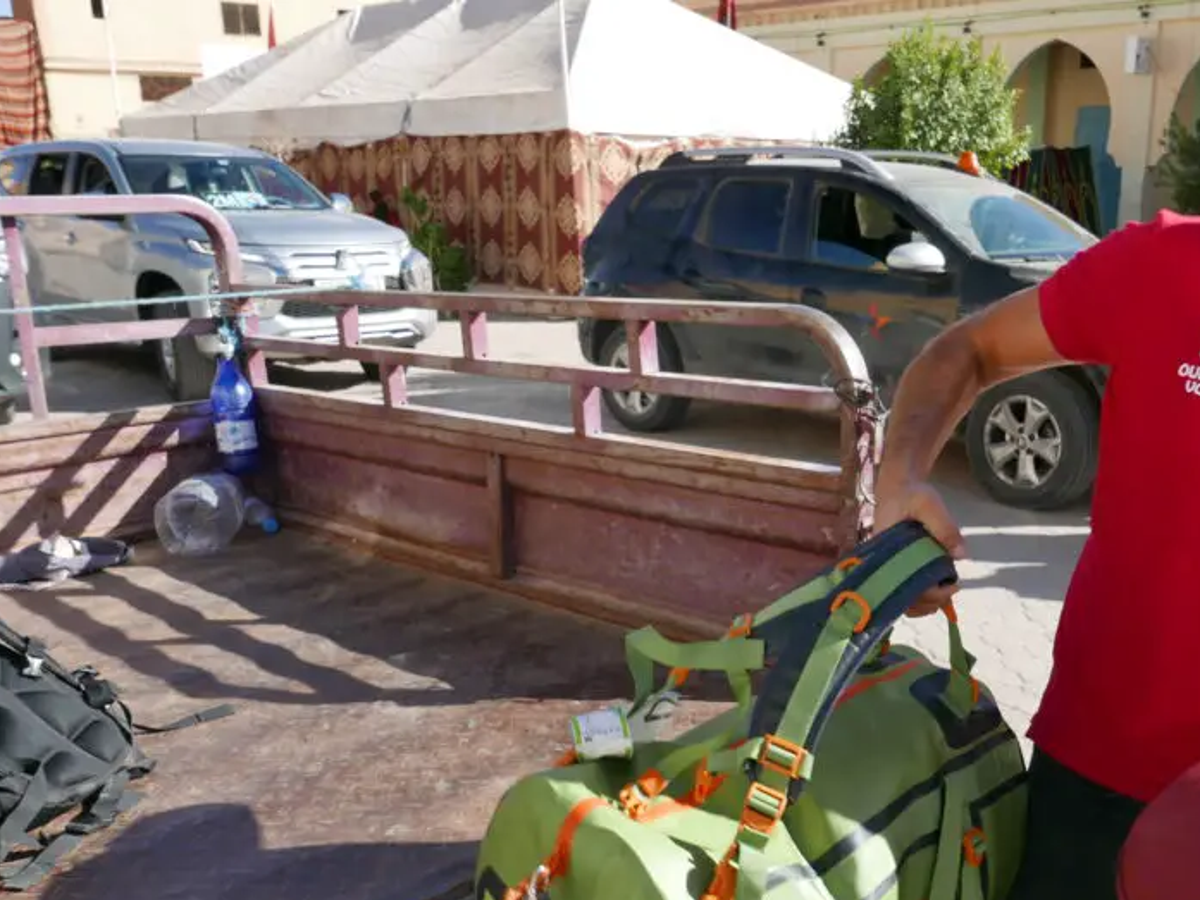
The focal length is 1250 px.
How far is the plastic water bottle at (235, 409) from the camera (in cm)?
391.0
